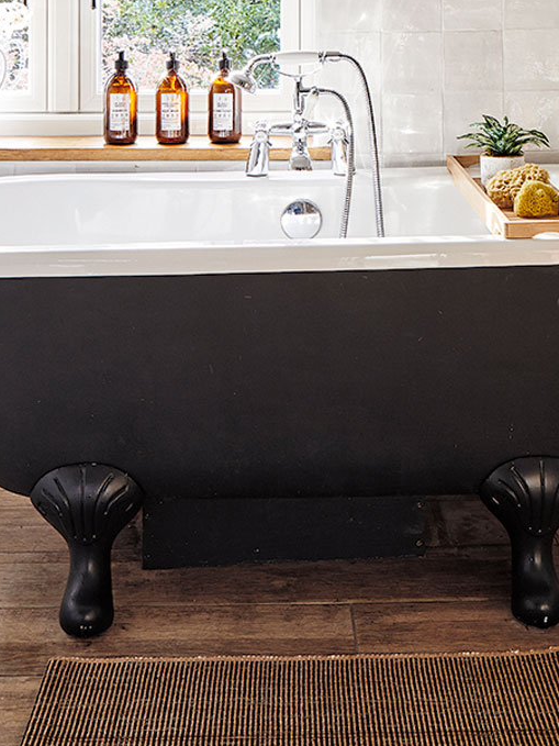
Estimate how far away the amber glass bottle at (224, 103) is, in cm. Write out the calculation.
Edge pixels: (224, 52), (222, 144)
Real size ≈ 23.5 cm
Apparent size = √((224 - 222)² + (144 - 52)²) = 92 px
Focal length ≈ 1140 px
Depth = focal length · real size / apparent size = 1140 · 23.5 / 92 = 291.2 cm
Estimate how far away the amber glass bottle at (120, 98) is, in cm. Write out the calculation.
Edge pixels: (121, 51), (120, 145)
Real size ≈ 23.8 cm
Apparent size = √((121 - 120)² + (145 - 51)²) = 94 px
Depth = focal length · real size / apparent size = 1140 · 23.8 / 94 = 288.6 cm
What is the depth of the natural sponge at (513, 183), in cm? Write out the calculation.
Edge pixels: (492, 202), (538, 165)
Real size ≈ 11.1 cm
Apparent size = √((538 - 492)² + (202 - 165)²) = 59 px
Depth = focal length · real size / apparent size = 1140 · 11.1 / 59 = 214.5 cm
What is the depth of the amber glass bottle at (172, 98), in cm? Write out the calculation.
Edge pixels: (172, 52), (172, 145)
Real size ≈ 24.1 cm
Apparent size = 145 - 52 = 93 px
Depth = focal length · real size / apparent size = 1140 · 24.1 / 93 = 295.4 cm
